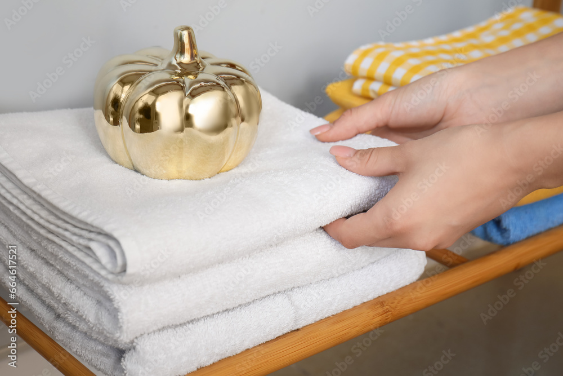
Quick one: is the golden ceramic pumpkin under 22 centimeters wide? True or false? true
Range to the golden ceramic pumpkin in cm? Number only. 51.2
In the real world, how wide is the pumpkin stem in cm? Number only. 1.9
